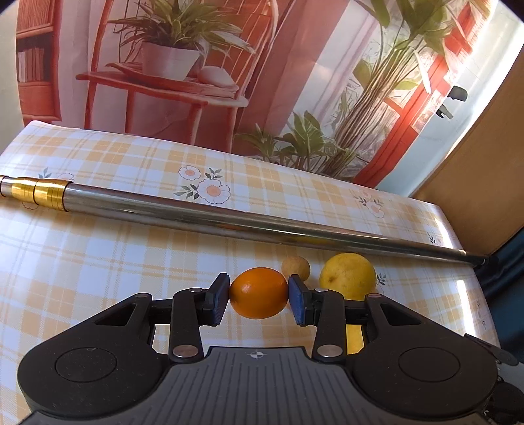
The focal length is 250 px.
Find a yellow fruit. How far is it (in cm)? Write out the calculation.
Pixel: (295, 264)
Endpoints: (281, 265), (310, 270)
Size in the image = sqrt((310 - 281)^2 + (270 - 265)^2) = 29 px
Physical size ≈ 2.8 cm
Depth = focal length * physical size / size in the image = 250 * 2.8 / 29 = 24.1 cm
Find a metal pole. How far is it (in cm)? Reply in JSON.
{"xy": [177, 214], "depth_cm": 21.6}
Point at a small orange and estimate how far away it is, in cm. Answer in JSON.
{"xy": [259, 291], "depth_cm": 12.8}
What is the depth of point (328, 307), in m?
0.09
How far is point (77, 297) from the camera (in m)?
0.15
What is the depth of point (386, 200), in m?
0.42
